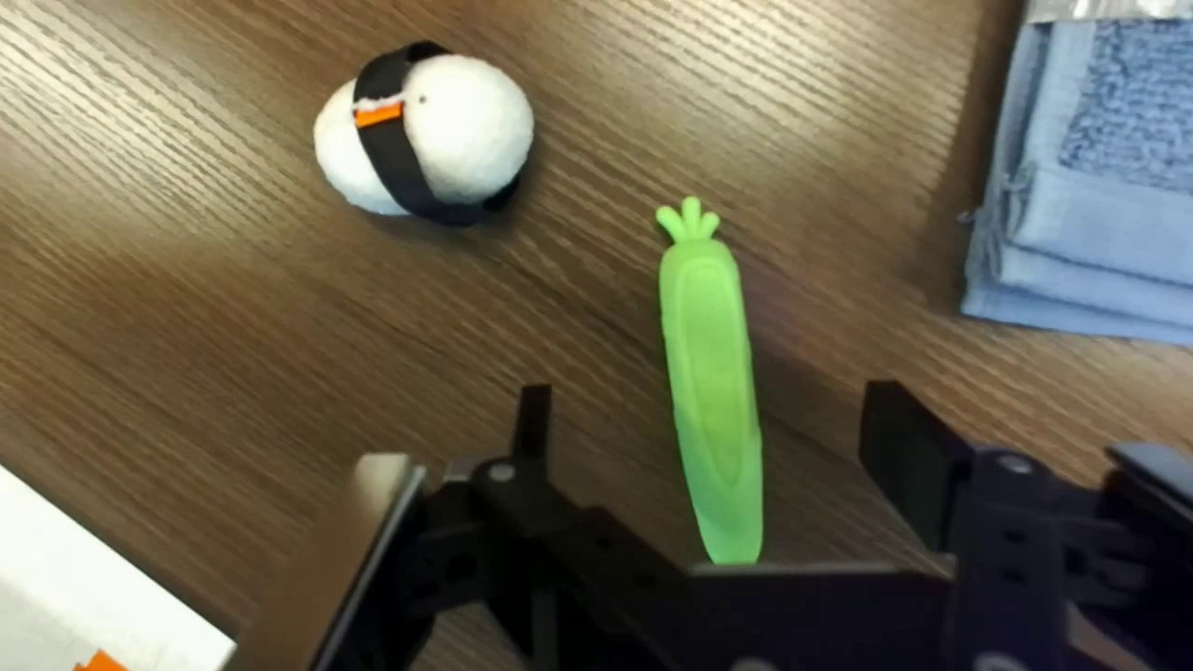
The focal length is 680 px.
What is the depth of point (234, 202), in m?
0.213
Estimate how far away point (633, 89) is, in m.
0.187
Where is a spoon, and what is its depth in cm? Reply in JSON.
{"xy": [713, 373], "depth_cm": 17.0}
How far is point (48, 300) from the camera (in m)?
0.227
